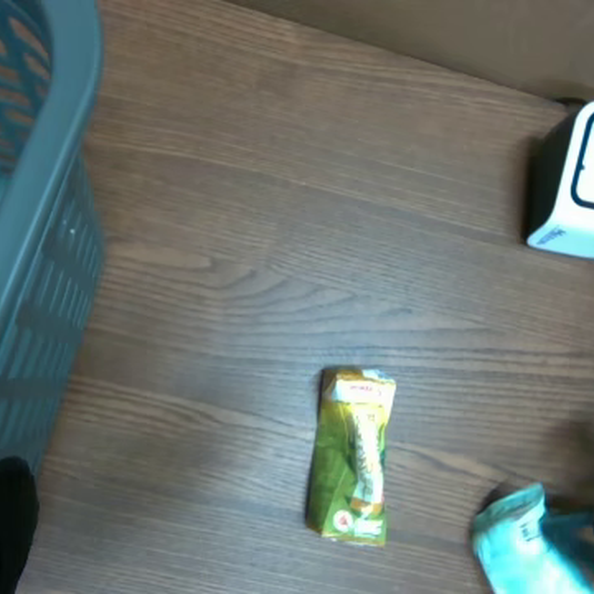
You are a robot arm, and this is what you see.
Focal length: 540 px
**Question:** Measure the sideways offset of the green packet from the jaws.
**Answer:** 3.0 cm right.

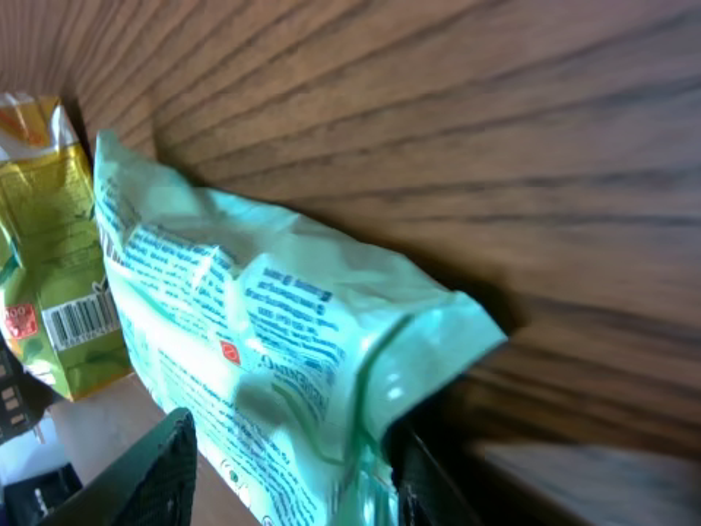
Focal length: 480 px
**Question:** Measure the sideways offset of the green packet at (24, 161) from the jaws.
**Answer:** 11.5 cm left.

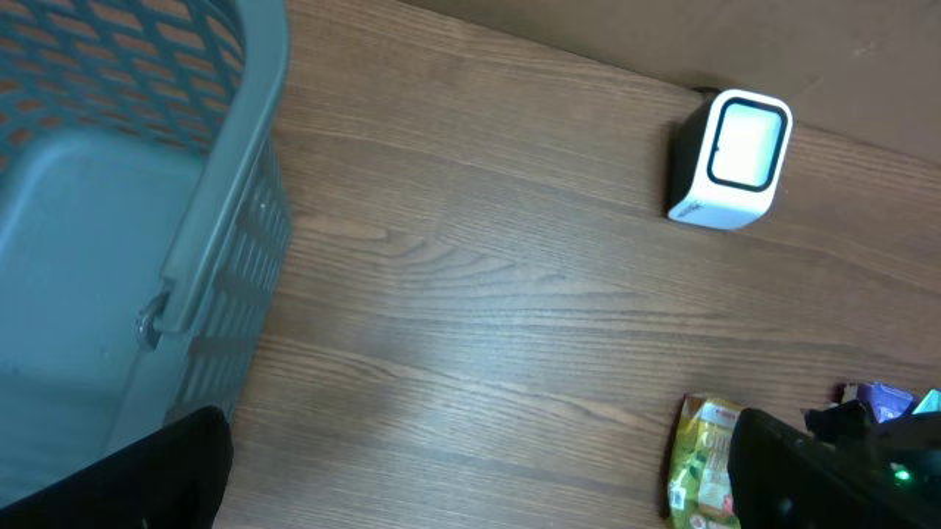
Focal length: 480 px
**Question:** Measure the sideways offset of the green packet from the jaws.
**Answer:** 20.9 cm right.

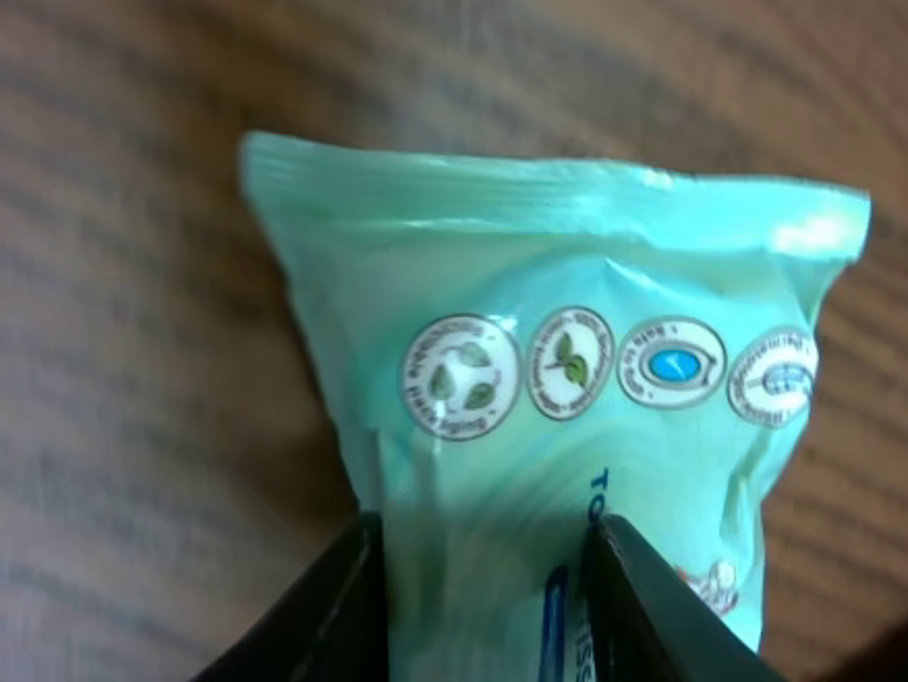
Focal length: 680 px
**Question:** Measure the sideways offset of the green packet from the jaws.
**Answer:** 0.9 cm right.

